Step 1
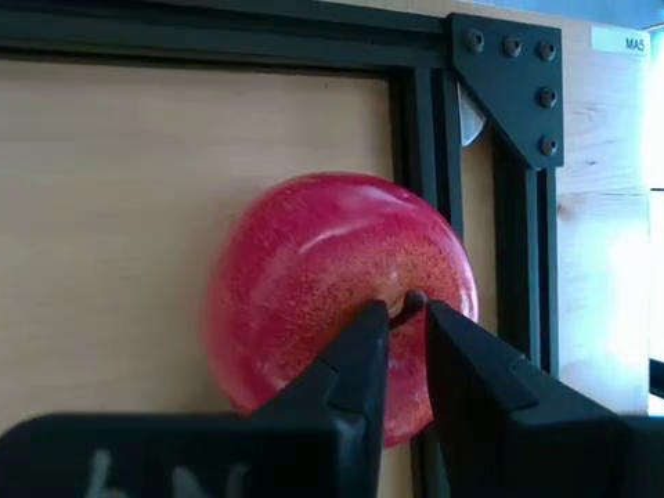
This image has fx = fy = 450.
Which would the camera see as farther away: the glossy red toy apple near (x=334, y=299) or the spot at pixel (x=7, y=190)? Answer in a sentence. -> Checking the glossy red toy apple near (x=334, y=299) against the spot at pixel (x=7, y=190), the farther from the camera turns out to be the spot at pixel (x=7, y=190).
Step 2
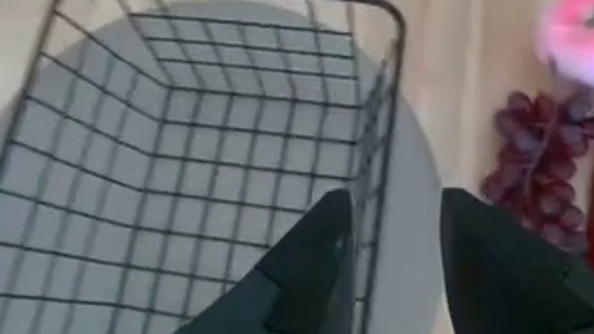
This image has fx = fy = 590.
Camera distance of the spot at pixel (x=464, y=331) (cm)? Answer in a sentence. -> The estimated depth of the spot at pixel (x=464, y=331) from the camera is 9.3 cm.
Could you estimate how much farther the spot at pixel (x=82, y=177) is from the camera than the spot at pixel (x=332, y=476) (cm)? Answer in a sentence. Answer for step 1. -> The spot at pixel (x=82, y=177) is farther from the camera than the spot at pixel (x=332, y=476) by 11.1 cm.
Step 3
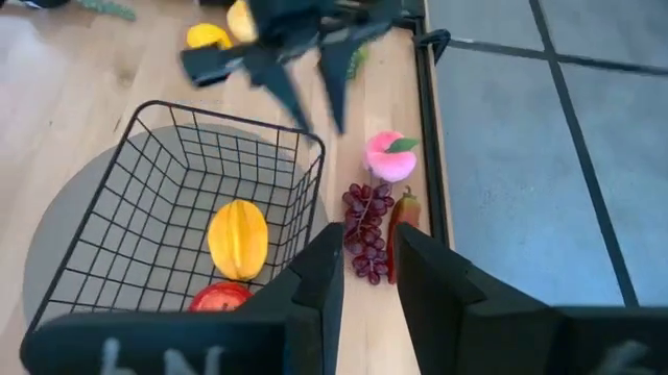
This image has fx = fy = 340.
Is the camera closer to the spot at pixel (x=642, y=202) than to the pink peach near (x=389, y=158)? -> No.
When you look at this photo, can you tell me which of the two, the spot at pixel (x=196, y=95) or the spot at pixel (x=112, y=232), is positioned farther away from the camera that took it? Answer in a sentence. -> Between the spot at pixel (x=112, y=232) and the spot at pixel (x=196, y=95), the one that lies farther from the camera is the spot at pixel (x=196, y=95).
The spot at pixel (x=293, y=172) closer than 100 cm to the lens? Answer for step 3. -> Yes.
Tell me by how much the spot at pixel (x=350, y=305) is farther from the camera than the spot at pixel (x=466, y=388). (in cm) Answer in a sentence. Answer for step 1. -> The spot at pixel (x=350, y=305) sits deeper in the scene than the spot at pixel (x=466, y=388), by 3.5 cm.
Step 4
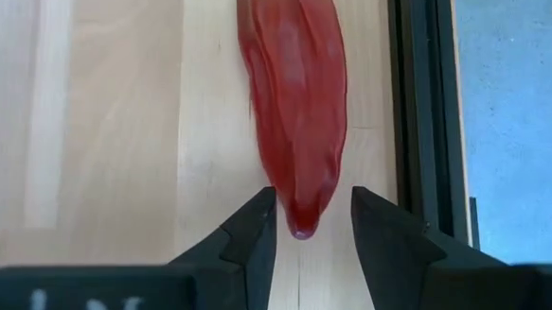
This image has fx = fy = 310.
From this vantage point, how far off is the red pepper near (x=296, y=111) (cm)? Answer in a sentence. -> From the lens, the red pepper near (x=296, y=111) is about 11.7 cm away.
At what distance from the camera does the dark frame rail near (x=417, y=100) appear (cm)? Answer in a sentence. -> The depth of the dark frame rail near (x=417, y=100) is 13.6 cm.
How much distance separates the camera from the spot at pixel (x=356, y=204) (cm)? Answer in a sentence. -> The spot at pixel (x=356, y=204) appears at a camera distance of 9.8 cm.
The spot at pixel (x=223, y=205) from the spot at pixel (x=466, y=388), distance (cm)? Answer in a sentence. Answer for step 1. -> The spot at pixel (x=466, y=388) lies at a distance from the spot at pixel (x=223, y=205) of about 11.3 cm.
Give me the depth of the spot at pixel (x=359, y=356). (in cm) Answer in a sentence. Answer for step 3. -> The estimated depth of the spot at pixel (x=359, y=356) from the camera is 43.4 cm.
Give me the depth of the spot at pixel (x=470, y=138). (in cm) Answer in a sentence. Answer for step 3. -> The camera is separated from the spot at pixel (x=470, y=138) by 163.6 cm.
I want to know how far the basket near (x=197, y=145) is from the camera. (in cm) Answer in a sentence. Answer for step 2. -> From where the picture was taken, the basket near (x=197, y=145) is about 46.5 cm away.
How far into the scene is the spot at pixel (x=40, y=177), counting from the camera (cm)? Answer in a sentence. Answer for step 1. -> Looking through the camera, the spot at pixel (x=40, y=177) is about 14.3 cm away.
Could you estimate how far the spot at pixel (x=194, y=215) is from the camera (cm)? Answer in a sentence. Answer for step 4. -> The distance from the camera to the spot at pixel (x=194, y=215) is 12.7 cm.
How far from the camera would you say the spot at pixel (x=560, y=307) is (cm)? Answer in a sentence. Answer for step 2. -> Along the camera's viewing axis, the spot at pixel (x=560, y=307) is 6.3 cm out.
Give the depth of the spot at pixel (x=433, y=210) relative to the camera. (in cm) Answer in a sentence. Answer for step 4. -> The spot at pixel (x=433, y=210) is at a depth of 13.0 cm.
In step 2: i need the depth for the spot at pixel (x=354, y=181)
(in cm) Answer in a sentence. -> The camera depth at the spot at pixel (x=354, y=181) is 43.4 cm.
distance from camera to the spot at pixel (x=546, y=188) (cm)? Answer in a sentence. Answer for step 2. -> The distance from the camera to the spot at pixel (x=546, y=188) is 38.4 cm.
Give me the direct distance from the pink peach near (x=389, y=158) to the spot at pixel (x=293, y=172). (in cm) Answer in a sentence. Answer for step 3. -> Measured point to point, the pink peach near (x=389, y=158) and the spot at pixel (x=293, y=172) are 14.7 cm apart.
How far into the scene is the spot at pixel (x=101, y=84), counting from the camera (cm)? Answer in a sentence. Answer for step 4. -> The picture puts the spot at pixel (x=101, y=84) at a depth of 13.1 cm.
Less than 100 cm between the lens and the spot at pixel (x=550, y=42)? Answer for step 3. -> No.
